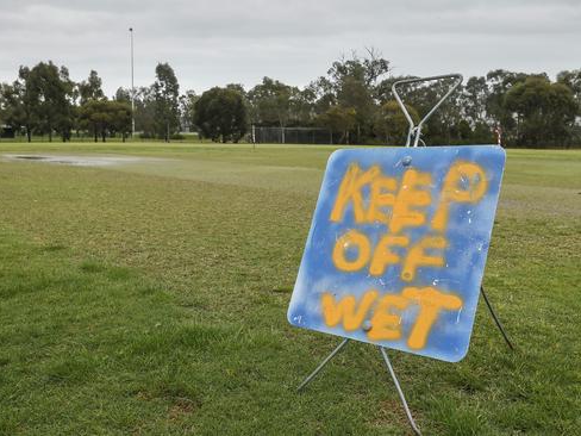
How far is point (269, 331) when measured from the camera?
13.3 feet

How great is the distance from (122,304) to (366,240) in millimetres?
2520

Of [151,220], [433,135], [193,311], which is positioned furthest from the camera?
[433,135]

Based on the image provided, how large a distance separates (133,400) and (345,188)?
169cm

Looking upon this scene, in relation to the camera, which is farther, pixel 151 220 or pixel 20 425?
pixel 151 220

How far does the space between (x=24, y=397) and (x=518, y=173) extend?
22.4 meters

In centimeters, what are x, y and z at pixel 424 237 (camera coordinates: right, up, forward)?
(69, -10, 288)

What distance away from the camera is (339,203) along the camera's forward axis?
322 centimetres

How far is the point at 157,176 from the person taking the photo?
18.7 m

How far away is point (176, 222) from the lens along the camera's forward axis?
357 inches

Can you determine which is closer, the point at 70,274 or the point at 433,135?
the point at 70,274

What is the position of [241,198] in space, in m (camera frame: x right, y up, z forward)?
(-1.14, 0.45, 12.57)

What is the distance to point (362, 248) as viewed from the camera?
9.99 feet

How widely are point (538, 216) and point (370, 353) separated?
7.45m

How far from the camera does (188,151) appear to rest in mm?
42742

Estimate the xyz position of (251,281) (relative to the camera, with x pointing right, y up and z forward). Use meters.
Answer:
(-0.39, -0.64, 5.48)

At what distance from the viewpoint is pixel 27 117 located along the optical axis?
72.3 m

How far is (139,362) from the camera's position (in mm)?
3467

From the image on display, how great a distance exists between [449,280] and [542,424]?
0.89 metres

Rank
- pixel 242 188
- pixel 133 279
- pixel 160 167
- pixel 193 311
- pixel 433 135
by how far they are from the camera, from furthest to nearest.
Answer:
pixel 433 135, pixel 160 167, pixel 242 188, pixel 133 279, pixel 193 311

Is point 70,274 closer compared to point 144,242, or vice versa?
point 70,274

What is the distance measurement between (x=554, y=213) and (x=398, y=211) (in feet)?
27.9

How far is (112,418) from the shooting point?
9.21 ft
